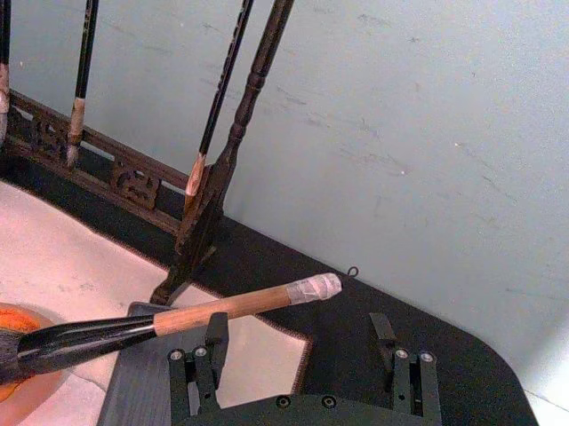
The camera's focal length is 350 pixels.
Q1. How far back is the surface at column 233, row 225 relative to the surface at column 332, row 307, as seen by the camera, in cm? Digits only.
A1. 7.6

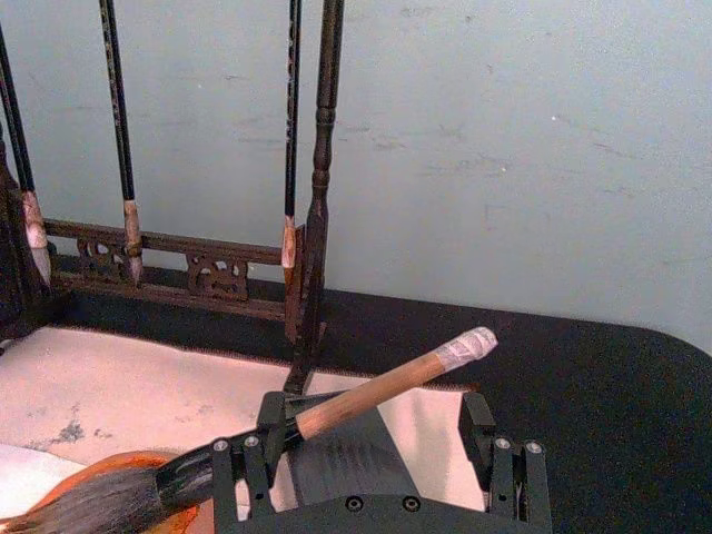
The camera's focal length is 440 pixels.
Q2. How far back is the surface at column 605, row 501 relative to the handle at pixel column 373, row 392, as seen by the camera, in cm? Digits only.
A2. 4.5

